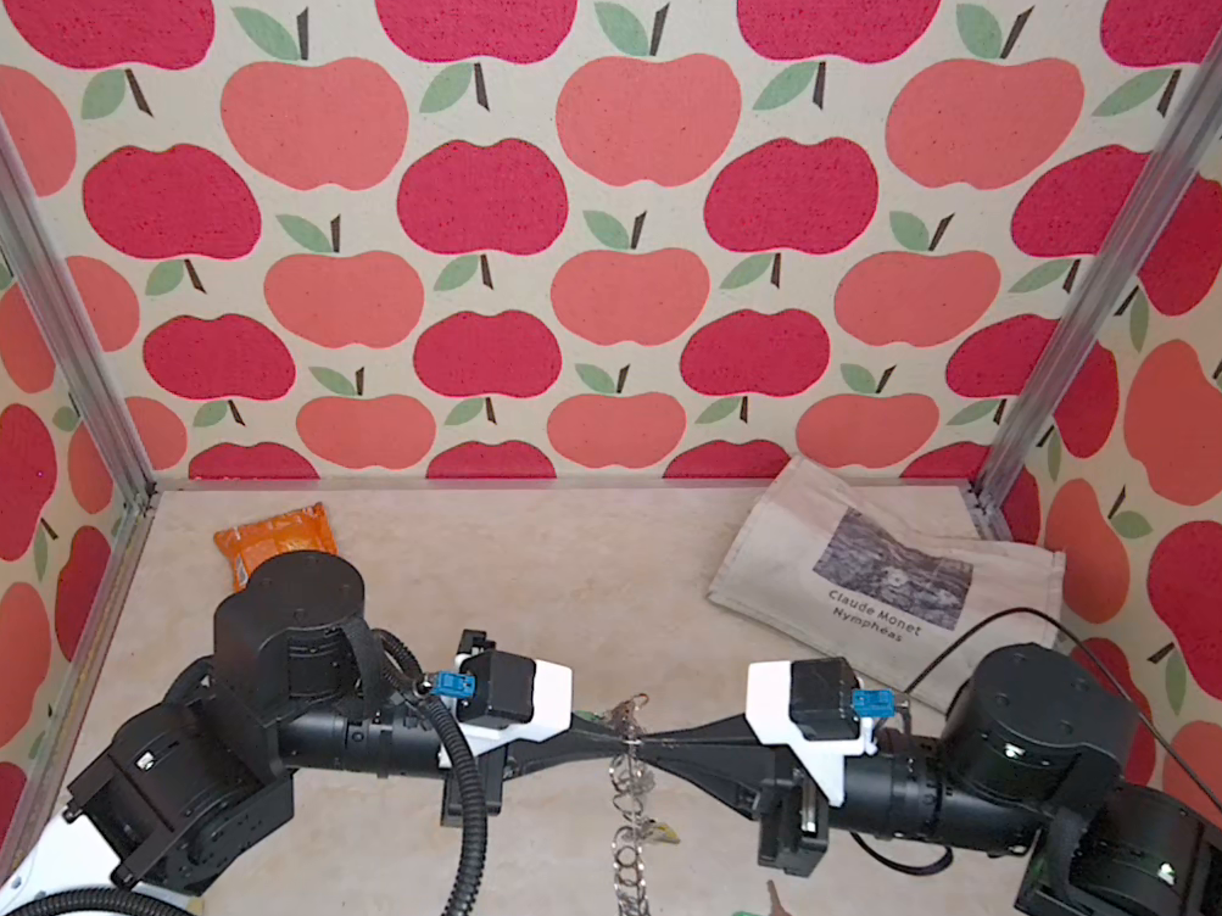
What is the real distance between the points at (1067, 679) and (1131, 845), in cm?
9.3
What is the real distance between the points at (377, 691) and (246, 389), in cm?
81.6
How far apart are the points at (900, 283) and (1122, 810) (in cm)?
77.1
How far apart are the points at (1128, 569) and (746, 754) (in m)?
0.765
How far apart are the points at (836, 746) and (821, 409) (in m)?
0.760
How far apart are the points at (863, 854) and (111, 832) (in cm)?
41.4
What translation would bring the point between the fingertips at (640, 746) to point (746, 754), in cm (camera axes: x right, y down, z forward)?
5.1, -0.3, -4.0
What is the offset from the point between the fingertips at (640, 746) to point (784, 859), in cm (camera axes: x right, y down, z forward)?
7.3, 5.5, -3.1
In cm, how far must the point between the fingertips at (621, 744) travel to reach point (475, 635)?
10.7
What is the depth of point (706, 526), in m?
1.197
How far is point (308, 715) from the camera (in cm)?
46.9
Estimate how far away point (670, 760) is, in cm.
51.2
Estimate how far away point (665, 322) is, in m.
1.102
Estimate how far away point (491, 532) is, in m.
1.190
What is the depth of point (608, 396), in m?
1.176
